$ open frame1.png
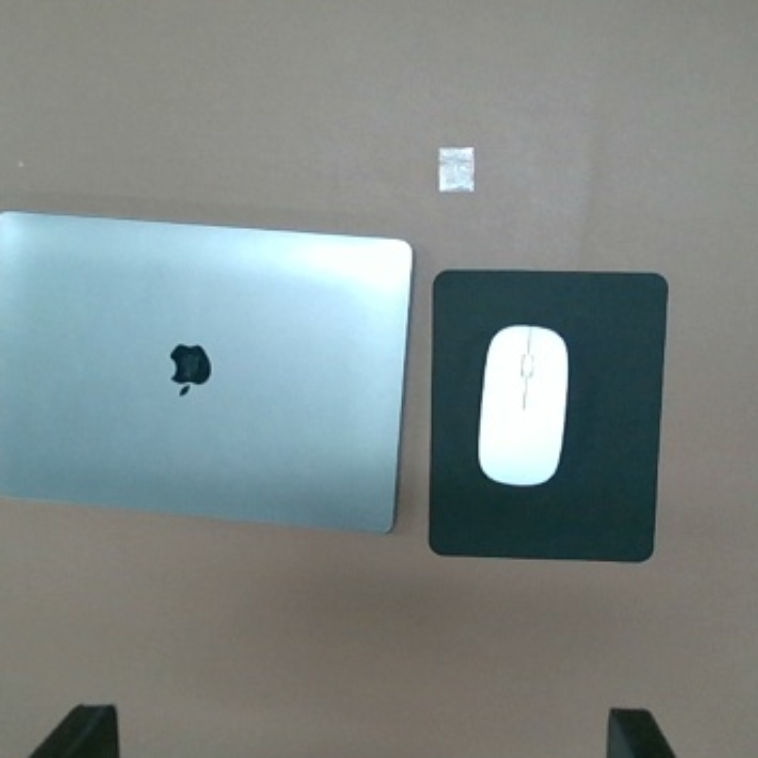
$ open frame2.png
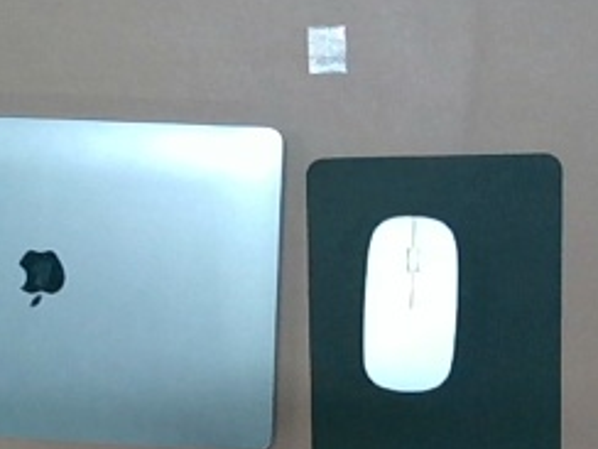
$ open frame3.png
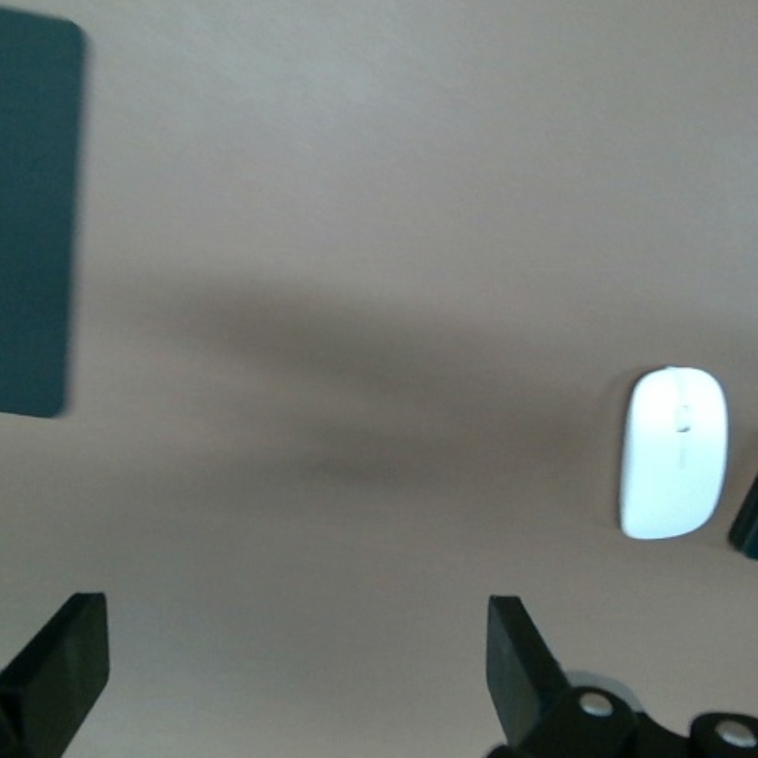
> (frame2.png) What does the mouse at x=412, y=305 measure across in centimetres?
6.0 centimetres
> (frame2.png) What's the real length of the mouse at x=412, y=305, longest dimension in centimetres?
11.4 centimetres.
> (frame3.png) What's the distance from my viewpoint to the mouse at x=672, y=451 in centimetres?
That's 37.5 centimetres.
